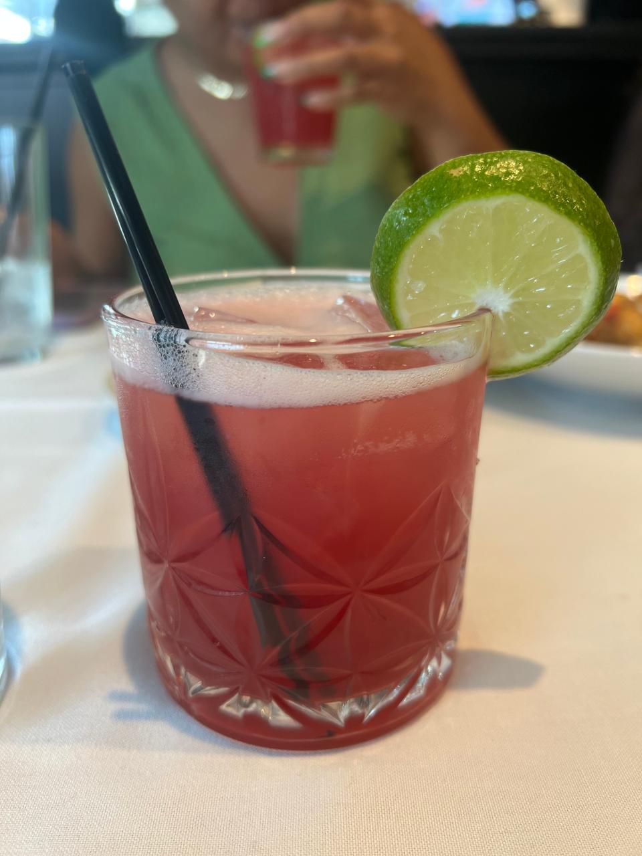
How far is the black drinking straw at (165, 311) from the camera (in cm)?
13.6
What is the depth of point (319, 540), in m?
0.136
